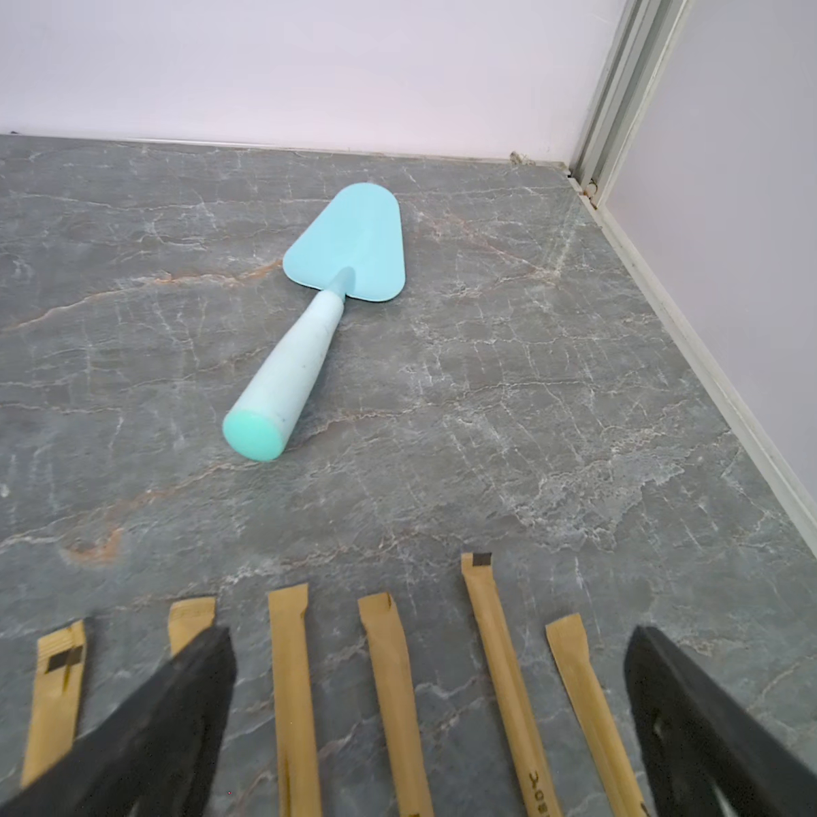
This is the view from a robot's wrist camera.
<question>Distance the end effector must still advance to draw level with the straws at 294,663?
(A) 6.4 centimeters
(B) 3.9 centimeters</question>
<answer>(B)</answer>
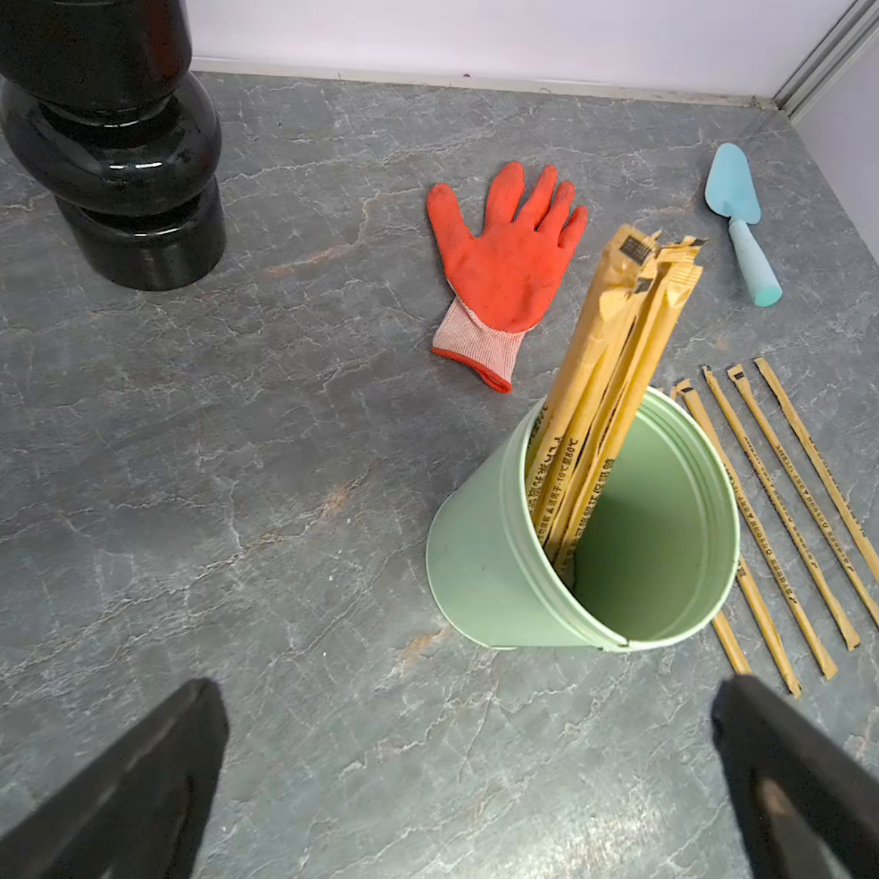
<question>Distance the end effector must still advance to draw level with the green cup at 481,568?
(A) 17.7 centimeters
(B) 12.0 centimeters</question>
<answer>(B)</answer>
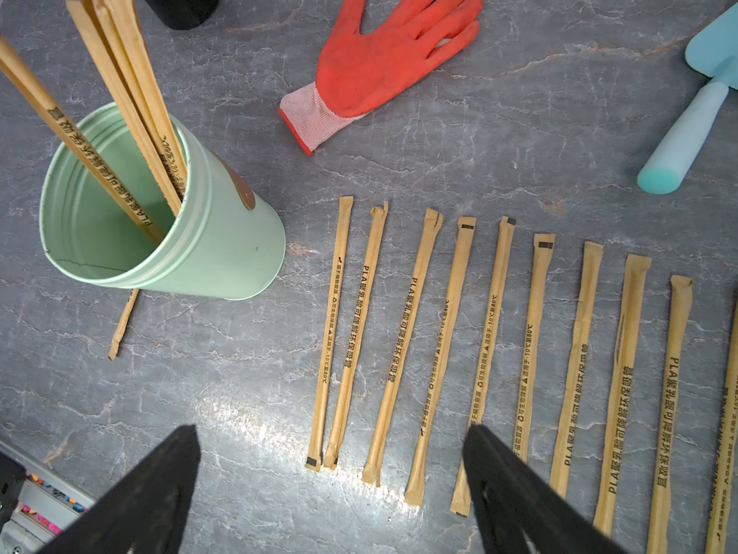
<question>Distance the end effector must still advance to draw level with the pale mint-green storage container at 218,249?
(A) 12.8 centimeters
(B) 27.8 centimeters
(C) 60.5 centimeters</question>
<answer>(A)</answer>
